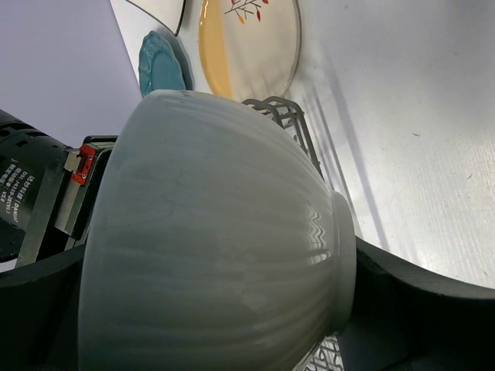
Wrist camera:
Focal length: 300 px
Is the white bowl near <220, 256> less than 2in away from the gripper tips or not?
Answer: no
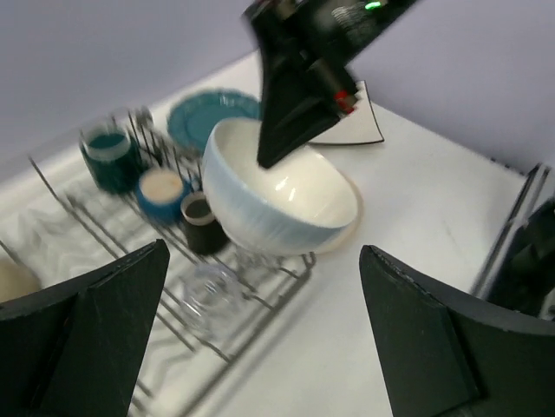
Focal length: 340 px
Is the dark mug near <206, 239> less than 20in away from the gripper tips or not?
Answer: yes
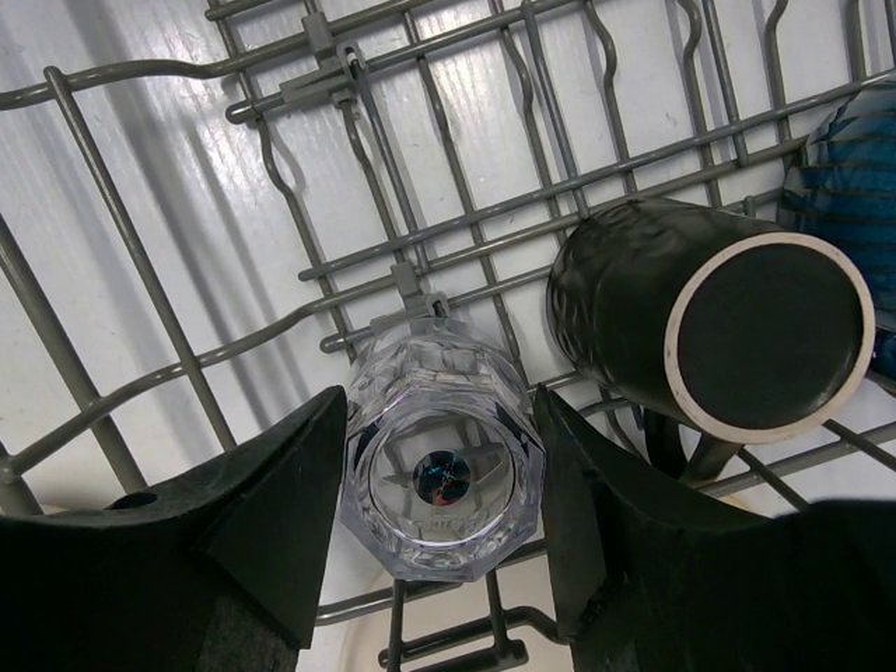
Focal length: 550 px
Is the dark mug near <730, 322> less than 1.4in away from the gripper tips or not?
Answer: no
